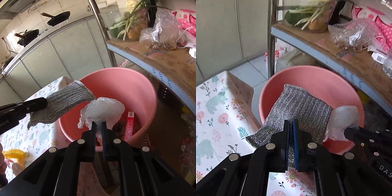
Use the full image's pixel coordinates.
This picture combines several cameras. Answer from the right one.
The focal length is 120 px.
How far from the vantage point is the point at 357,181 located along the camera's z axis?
46 mm

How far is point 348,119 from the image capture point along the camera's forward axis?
6.58 inches

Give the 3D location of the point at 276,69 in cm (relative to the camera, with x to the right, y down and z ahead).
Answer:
(-8.8, -14.1, 57.0)

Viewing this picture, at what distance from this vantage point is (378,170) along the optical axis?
0.254 feet

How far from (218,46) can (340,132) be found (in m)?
0.940

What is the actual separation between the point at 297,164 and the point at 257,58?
45.71 inches

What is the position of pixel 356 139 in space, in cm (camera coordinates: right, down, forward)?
(8.8, 5.8, 14.3)

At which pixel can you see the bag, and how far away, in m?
(344, 118), 0.170 m

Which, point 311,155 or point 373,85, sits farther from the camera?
point 373,85

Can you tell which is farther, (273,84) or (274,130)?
(273,84)

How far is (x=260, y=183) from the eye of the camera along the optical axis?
0.047 meters

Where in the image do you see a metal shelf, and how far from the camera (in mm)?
(359,57), 314 mm

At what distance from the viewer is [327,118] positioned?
0.526 ft

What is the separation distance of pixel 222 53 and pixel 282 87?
0.790m

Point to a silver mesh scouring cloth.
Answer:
(299, 109)

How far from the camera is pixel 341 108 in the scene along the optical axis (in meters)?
0.181

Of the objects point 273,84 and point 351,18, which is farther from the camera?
point 351,18

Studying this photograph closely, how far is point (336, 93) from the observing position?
314mm

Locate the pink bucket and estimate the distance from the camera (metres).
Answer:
(303, 76), 0.305 metres

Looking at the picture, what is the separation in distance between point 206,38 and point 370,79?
94.1 centimetres

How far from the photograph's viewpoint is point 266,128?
139 mm
